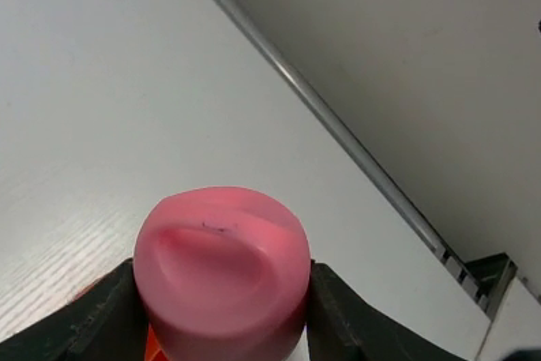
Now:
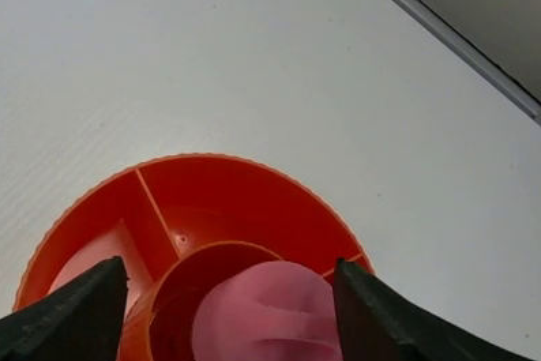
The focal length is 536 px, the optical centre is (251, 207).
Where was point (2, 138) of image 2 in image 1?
[30, 230]
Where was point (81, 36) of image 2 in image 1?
[102, 150]
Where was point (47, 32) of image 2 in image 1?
[75, 143]
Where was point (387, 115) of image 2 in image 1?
[329, 241]
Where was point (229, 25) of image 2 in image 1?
[218, 154]
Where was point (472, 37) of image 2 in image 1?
[395, 177]
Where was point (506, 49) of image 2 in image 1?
[419, 192]
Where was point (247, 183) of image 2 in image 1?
hidden
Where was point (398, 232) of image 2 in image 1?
hidden
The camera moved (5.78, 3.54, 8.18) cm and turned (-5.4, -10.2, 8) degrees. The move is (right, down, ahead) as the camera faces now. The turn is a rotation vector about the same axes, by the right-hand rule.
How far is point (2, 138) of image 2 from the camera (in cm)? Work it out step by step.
Same point in image 1: (30, 230)
Lens distortion: small
Corrected for the turn = (30, 230) rotated by (5.4, 10.2, -8) degrees = (137, 202)
Disparity in x = 137 − 2 = 135 px
Pixels from centre = 137 − 251 = -114 px
Depth = (focal length × move right − pixels from centre × move ahead) / disparity = (536 × 5.78 − (-114) × 8.18) / 135 = (3098.08 − (-932.52)) / 135 = 4030.6 / 135 = 29.9 cm
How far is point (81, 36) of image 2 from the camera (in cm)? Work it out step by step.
Same point in image 1: (102, 150)
Lens distortion: small
Corrected for the turn = (102, 150) rotated by (5.4, 10.2, -8) degrees = (190, 116)
Disparity in x = 190 − 81 = 109 px
Pixels from centre = 190 − 251 = -61 px
Depth = (focal length × move right − pixels from centre × move ahead) / disparity = (536 × 5.78 − (-61) × 8.18) / 109 = (3098.08 − (-498.98)) / 109 = 3597.06 / 109 = 33.0 cm
